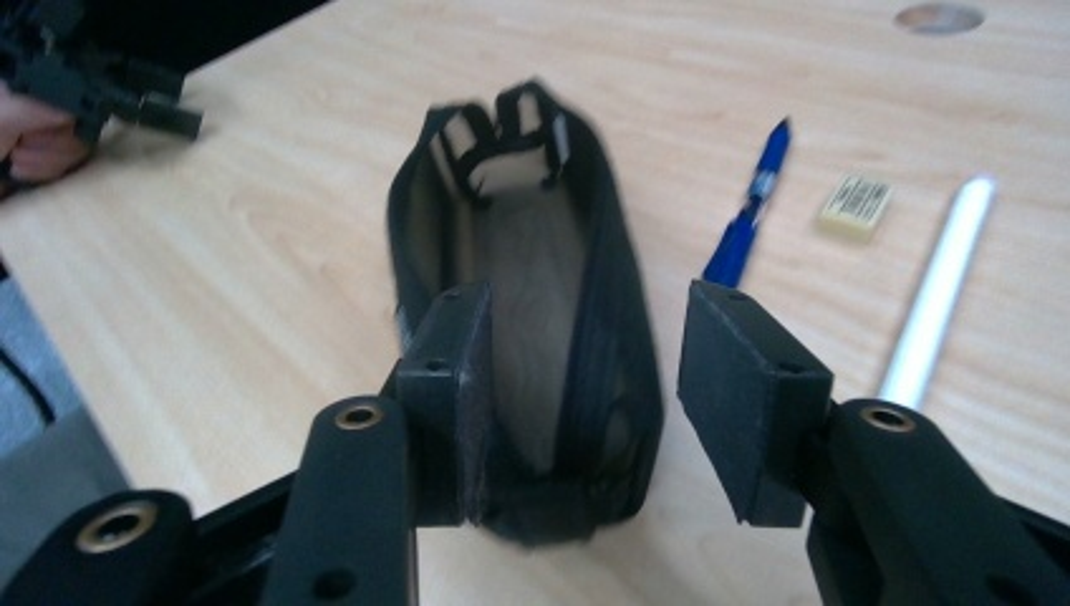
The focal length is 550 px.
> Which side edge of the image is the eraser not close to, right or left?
left
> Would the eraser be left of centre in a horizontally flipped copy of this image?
yes
